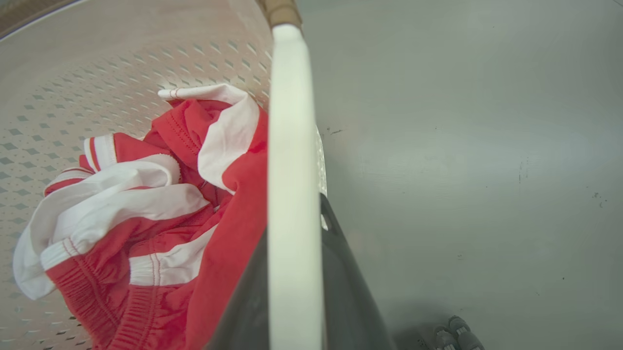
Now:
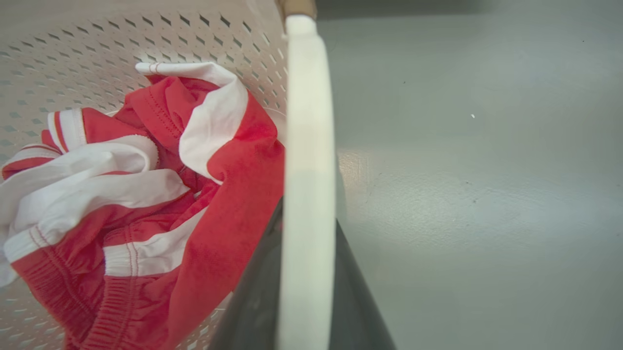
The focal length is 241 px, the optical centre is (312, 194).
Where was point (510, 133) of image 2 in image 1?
out of view
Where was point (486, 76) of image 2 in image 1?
out of view
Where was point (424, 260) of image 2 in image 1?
[414, 43]
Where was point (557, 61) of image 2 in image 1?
out of view
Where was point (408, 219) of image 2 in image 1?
[404, 24]
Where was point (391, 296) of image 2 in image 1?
[398, 68]
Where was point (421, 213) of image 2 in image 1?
[411, 19]
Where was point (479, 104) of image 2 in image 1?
out of view
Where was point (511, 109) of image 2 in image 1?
out of view
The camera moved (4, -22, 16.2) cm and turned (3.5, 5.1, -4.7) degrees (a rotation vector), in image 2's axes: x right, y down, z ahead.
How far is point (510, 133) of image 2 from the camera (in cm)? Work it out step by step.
Match in image 1: out of view, so can't triangulate
Depth ≈ 16.9 cm
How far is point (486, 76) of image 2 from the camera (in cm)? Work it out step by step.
Match in image 1: out of view, so can't triangulate
Depth ≈ 17.4 cm
